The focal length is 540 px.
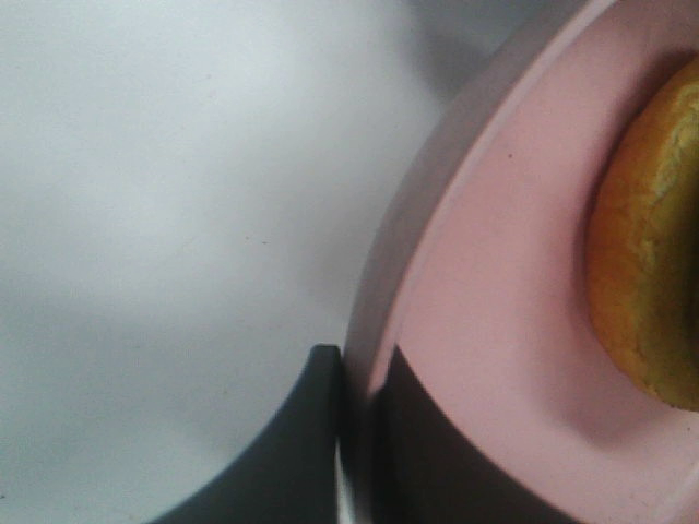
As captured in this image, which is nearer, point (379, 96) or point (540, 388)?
point (540, 388)

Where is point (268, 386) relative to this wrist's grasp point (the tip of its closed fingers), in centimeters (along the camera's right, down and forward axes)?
(-3.4, 2.9, 10.7)

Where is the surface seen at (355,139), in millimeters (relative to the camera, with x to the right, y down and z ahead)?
(2, -40, 211)

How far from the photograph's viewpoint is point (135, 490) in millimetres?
211

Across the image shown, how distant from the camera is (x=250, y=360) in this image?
219mm

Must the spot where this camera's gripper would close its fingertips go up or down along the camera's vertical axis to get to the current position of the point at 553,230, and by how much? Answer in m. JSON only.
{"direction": "up", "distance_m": 0.034}

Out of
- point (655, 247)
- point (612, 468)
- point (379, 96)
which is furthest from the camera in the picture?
point (379, 96)

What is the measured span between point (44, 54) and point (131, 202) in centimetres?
4.8

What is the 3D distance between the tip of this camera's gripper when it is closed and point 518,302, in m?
0.051

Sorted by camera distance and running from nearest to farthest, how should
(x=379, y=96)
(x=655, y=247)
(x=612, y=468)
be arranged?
(x=655, y=247)
(x=612, y=468)
(x=379, y=96)

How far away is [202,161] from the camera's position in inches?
7.26

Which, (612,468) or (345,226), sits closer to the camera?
(612,468)

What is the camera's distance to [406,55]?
0.694 feet

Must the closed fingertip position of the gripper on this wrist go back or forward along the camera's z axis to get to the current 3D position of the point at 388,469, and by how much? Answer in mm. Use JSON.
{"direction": "back", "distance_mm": 43}

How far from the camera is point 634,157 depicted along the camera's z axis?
13.7 centimetres

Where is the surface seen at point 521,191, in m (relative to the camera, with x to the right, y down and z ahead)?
(0.041, -0.012, 0.131)

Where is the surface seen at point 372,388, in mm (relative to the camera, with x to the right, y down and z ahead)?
(4, 26, 96)

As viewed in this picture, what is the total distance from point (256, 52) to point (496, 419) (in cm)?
13.5

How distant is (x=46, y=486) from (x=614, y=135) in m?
0.213

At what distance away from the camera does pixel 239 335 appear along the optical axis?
213 millimetres

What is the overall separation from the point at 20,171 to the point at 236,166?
0.211 feet

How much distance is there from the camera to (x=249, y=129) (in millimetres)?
189

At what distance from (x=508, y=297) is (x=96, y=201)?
0.416ft

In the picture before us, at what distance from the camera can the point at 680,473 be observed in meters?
0.174

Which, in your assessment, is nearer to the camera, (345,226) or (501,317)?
(501,317)

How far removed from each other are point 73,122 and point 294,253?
88 millimetres

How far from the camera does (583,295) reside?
15.2 cm
